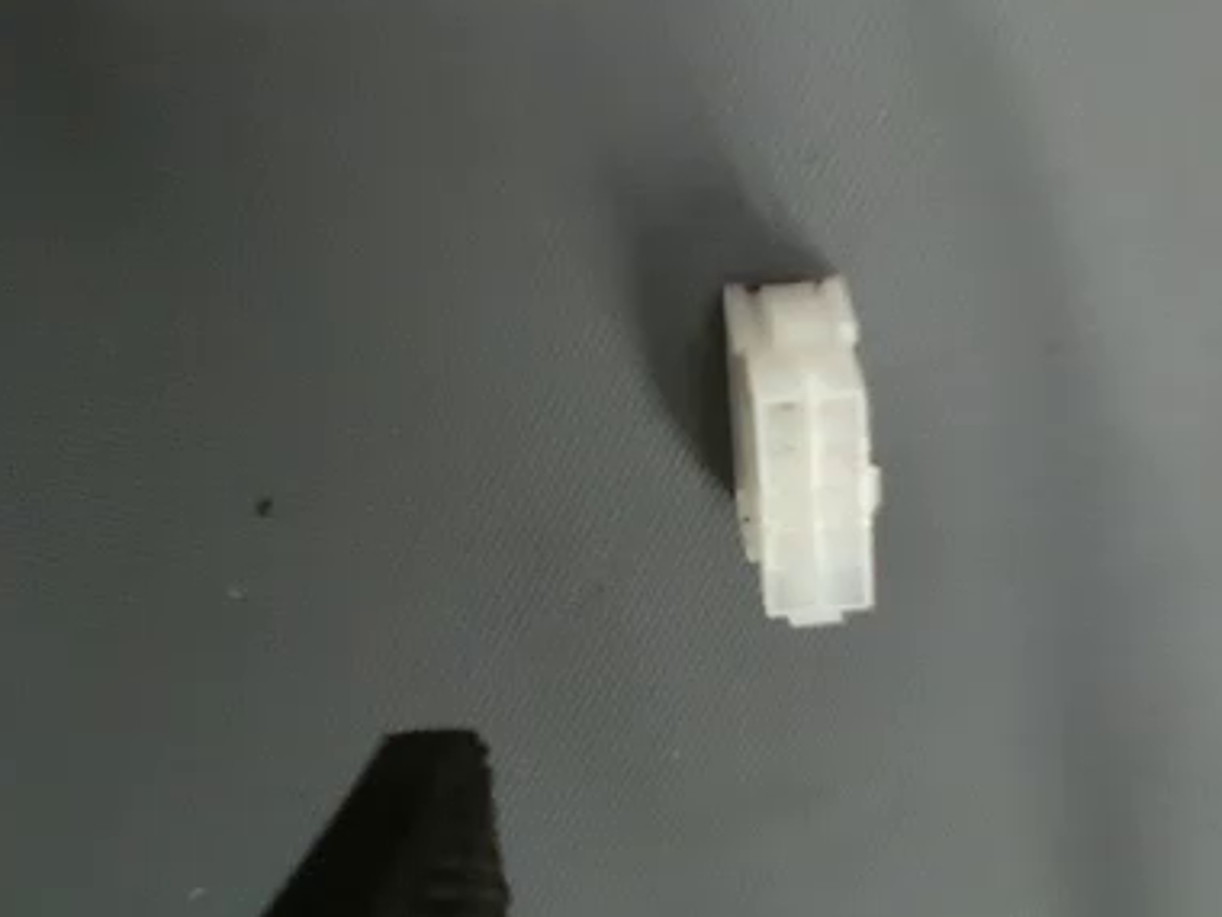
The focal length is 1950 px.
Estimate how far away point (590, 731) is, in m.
0.206
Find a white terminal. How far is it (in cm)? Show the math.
Location: (799, 387)
Edge pixels: (793, 284), (817, 621)
Size in pixels = √((817 − 793)² + (621 − 284)²) = 338 px
Real size ≈ 3.1 cm
Distance = focal length × real size / size in pixels = 1950 × 3.1 / 338 = 17.9 cm
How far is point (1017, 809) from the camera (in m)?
0.215
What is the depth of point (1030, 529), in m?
0.203
